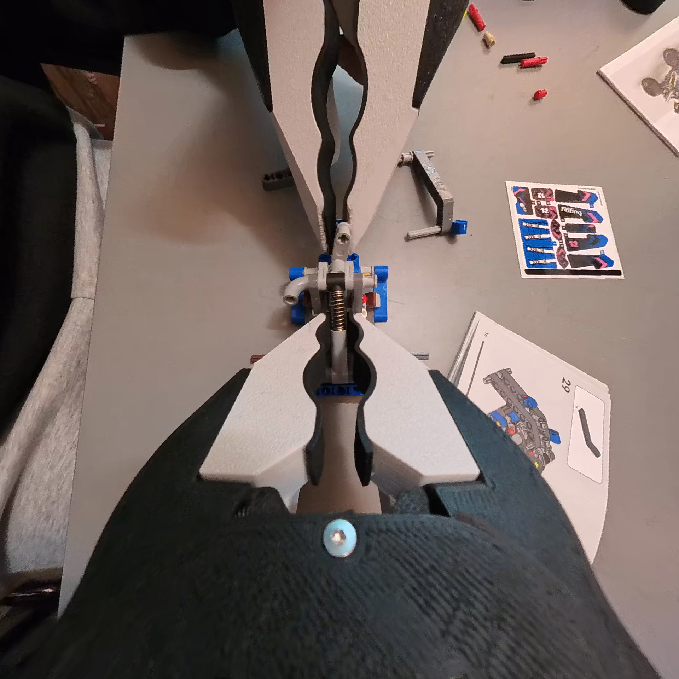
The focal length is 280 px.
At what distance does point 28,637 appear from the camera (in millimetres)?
286

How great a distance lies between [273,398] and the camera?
83mm

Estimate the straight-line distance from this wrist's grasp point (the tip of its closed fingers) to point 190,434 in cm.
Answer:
9.7

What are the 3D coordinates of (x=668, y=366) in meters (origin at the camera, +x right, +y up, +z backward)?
(0.236, -0.019, -0.205)

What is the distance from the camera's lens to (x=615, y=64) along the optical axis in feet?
0.844

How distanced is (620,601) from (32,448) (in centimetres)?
37.6

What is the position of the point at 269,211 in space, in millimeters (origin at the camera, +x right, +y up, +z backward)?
(-47, 85, -190)

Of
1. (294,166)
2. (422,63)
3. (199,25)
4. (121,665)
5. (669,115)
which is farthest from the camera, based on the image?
(669,115)

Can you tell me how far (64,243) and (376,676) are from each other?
290 mm

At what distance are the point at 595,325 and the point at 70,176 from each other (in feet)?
1.363

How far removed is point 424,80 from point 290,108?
0.180 ft

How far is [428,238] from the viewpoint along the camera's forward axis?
201 millimetres

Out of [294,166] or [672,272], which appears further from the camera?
[672,272]

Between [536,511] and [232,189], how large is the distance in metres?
0.218

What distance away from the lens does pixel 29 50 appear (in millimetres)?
221

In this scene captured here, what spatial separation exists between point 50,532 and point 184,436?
9.02 inches

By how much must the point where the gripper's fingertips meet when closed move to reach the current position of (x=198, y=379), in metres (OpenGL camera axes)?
(-0.081, -0.037, -0.011)

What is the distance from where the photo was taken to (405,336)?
0.185 m

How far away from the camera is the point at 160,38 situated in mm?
204

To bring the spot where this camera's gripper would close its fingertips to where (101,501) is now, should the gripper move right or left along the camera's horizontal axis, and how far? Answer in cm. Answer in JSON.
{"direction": "left", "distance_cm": 12.2}

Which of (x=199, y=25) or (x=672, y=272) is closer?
(x=199, y=25)

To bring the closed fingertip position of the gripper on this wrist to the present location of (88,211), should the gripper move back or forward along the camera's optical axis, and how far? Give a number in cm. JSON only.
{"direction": "forward", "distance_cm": 6.9}

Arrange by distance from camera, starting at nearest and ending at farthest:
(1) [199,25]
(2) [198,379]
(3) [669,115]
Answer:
(2) [198,379] → (1) [199,25] → (3) [669,115]

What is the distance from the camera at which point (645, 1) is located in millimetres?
271

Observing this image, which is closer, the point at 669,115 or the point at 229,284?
the point at 229,284

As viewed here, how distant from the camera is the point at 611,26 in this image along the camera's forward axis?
27.1cm

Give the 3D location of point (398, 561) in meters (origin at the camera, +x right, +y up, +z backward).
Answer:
(0.010, -0.036, -0.047)
